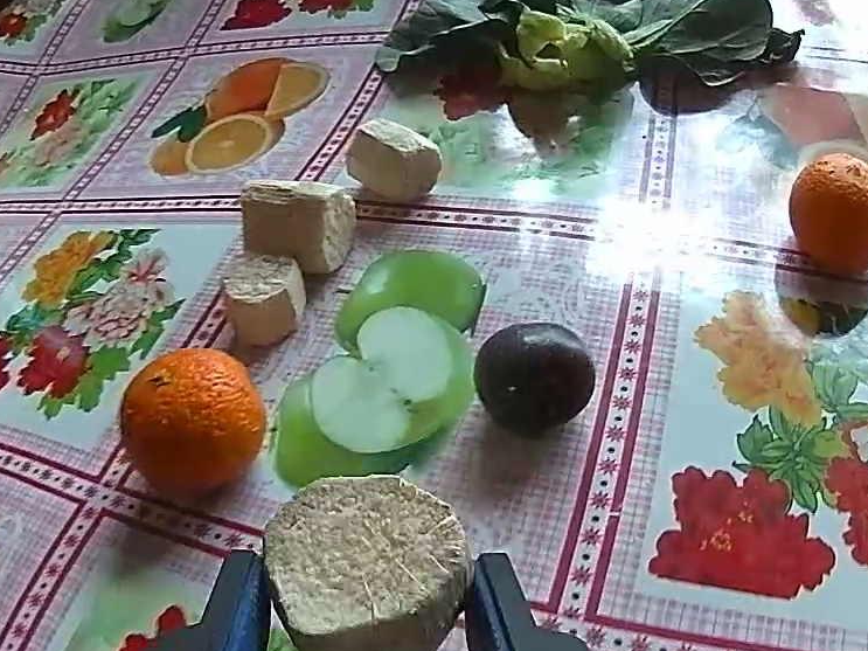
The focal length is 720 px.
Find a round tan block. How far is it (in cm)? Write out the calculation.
Location: (368, 590)
Edges: (271, 591), (471, 554)
Size in the image = √((471 - 271)² + (591 - 554)²) = 203 px
True size ≈ 3.2 cm
Distance = focal length · true size / size in the image = 720 · 3.2 / 203 = 11.3 cm
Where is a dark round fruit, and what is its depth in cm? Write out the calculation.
Location: (532, 374)
Edges: (480, 402), (588, 352)
Size in the image = √((588 - 480)² + (402 - 352)²) = 119 px
True size ≈ 2.7 cm
Distance = focal length · true size / size in the image = 720 · 2.7 / 119 = 16.3 cm
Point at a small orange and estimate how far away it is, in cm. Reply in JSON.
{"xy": [844, 210], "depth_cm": 16.2}
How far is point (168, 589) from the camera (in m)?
0.162
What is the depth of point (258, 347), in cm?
20.9
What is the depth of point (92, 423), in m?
0.204
